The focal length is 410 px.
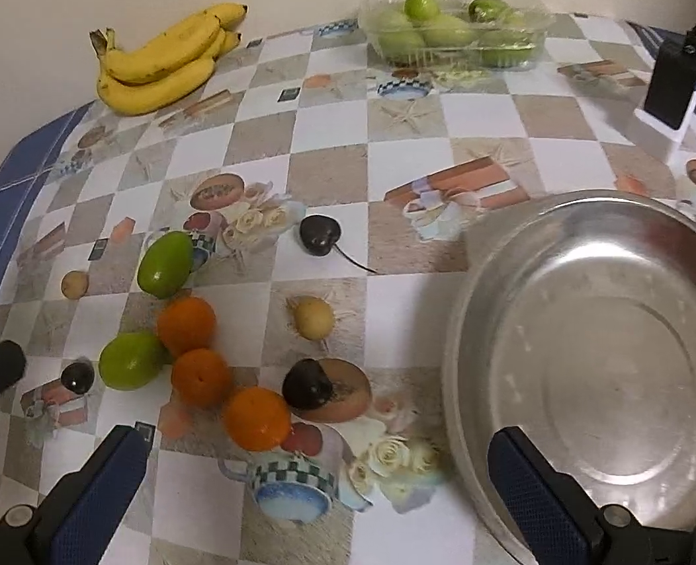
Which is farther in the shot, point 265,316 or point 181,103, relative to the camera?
point 181,103

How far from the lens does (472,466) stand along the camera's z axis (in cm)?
17.0

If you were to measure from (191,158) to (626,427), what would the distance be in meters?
0.422

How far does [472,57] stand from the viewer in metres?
0.342

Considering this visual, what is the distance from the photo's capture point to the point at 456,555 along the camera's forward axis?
176 mm

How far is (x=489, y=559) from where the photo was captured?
0.170m

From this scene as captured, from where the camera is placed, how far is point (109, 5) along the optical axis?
40.2cm

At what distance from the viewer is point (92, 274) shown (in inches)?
13.01

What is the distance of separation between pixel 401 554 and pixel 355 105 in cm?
35.5

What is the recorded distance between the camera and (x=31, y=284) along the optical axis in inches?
13.89

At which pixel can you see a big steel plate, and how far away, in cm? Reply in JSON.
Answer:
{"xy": [614, 362], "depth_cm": 20.6}

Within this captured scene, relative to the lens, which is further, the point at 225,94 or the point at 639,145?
the point at 225,94

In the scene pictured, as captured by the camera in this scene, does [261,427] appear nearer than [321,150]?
Yes

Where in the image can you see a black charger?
[671, 88]

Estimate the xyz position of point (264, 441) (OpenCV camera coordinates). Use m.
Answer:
(-0.044, 0.085, 0.204)

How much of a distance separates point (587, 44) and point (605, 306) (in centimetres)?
34.4

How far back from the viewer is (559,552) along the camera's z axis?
0.063 metres

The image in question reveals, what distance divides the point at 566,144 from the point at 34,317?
1.733ft

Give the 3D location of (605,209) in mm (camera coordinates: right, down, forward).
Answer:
(170, -50, 225)
